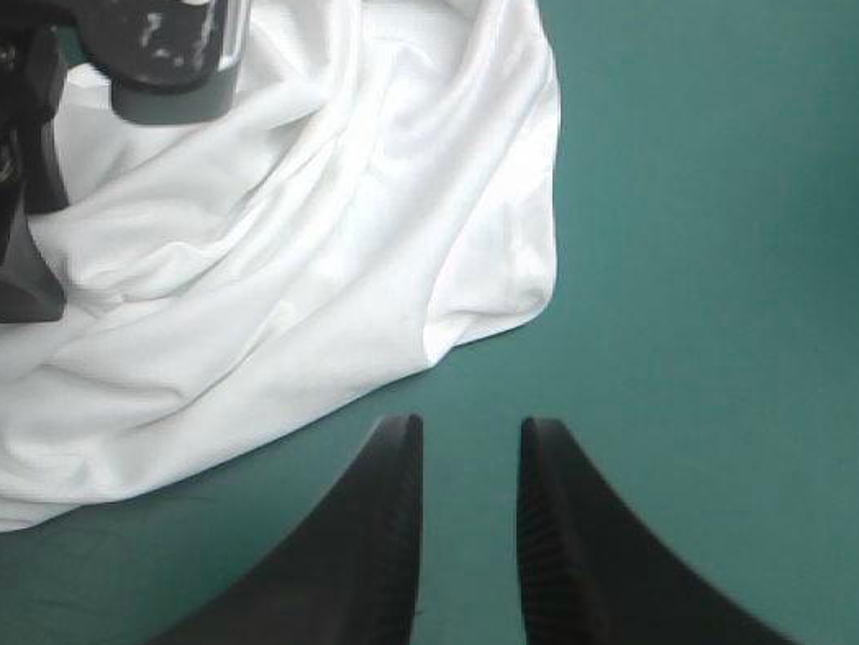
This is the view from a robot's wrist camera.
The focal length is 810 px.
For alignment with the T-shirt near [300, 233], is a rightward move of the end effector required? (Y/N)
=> N.
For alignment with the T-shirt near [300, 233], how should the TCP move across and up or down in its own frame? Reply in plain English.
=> In the gripper's own frame, pointing the fingers straight at the T-shirt near [300, 233] calls for a shift of 69mm left and 35mm down.
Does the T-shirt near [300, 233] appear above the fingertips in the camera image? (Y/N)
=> Y.
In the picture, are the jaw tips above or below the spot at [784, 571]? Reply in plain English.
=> The jaw tips appear above the spot at [784, 571] in the picture.
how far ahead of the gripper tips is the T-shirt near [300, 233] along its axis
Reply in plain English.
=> The forward offset of the T-shirt near [300, 233] from the gripper's fingertips along the gripper's axis is 217mm.
